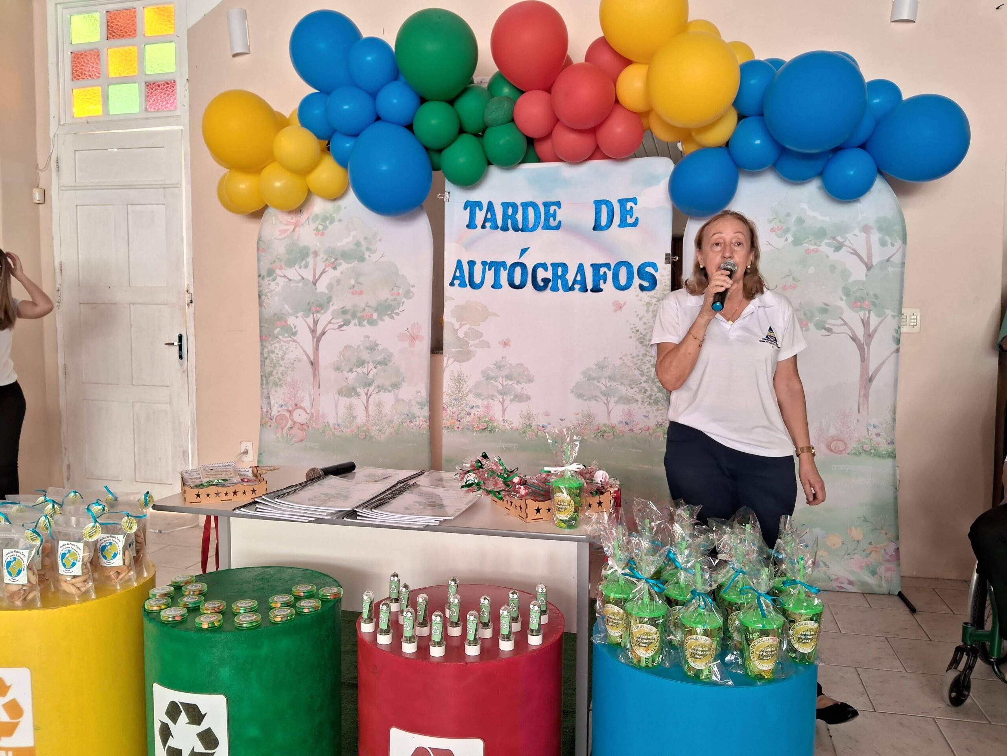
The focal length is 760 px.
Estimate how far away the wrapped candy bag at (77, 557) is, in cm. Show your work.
Edges: (74, 516), (75, 602)
Physical span: about 19.5 cm
Span in the image = sqrt((75 - 74)^2 + (602 - 516)^2) = 86 px
Depth = focal length * physical span / span in the image = 760 * 19.5 / 86 = 172.3 cm
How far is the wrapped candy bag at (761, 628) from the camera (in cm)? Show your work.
Edges: (765, 593), (756, 680)
Physical span: about 15.5 cm
Span in the image = sqrt((765 - 756)^2 + (680 - 593)^2) = 87 px
Depth = focal length * physical span / span in the image = 760 * 15.5 / 87 = 135.4 cm
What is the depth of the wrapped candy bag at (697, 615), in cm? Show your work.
Edges: (689, 575), (722, 680)
Physical span: about 19.6 cm
Span in the image = sqrt((722 - 689)^2 + (680 - 575)^2) = 110 px
Depth = focal length * physical span / span in the image = 760 * 19.6 / 110 = 135.4 cm
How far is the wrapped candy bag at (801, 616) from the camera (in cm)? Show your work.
Edges: (800, 556), (813, 662)
Physical span: about 19.9 cm
Span in the image = sqrt((813 - 800)^2 + (662 - 556)^2) = 107 px
Depth = focal length * physical span / span in the image = 760 * 19.9 / 107 = 141.3 cm
